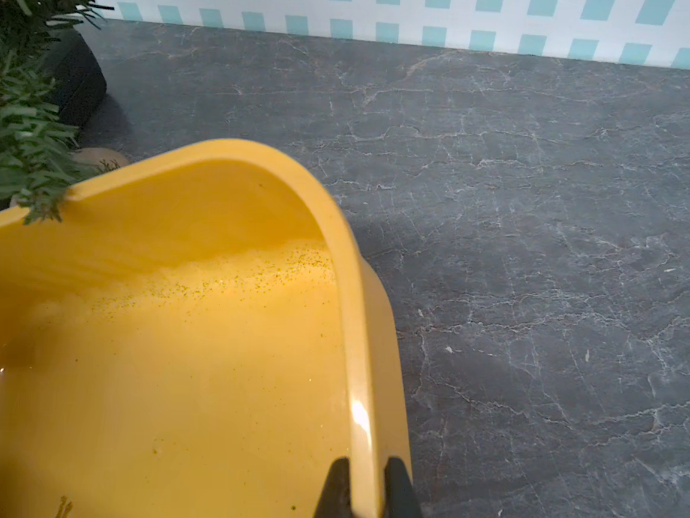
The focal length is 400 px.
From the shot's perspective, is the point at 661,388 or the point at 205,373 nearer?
the point at 205,373

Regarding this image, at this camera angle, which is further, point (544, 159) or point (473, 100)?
point (473, 100)

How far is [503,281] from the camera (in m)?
0.28

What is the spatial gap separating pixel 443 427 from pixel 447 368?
1.35 inches

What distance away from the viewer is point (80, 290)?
209 mm

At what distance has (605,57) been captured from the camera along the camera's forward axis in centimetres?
47.9

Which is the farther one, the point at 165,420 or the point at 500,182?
the point at 500,182

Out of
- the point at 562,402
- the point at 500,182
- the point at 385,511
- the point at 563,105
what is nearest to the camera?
the point at 385,511

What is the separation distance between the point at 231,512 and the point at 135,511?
4.9cm

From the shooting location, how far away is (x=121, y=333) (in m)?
0.20

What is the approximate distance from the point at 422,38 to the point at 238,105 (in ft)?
0.85

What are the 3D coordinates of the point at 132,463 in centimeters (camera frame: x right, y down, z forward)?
(-9.0, 8.1, 17.8)

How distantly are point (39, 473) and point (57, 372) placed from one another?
0.141 ft

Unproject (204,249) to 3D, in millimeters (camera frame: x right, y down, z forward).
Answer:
(-58, -4, 173)

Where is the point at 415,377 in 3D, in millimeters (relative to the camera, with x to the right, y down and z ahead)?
(44, 68, 244)

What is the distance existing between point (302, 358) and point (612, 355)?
20.8 cm

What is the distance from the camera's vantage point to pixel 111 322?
204 mm

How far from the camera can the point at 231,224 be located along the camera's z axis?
0.16m

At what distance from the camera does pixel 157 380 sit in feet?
0.60

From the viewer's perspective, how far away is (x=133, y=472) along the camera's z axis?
177 mm

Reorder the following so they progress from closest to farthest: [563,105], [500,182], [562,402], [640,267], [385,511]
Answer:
[385,511] → [562,402] → [640,267] → [500,182] → [563,105]

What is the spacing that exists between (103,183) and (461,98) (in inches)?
14.31

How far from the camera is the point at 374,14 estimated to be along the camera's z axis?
510 millimetres
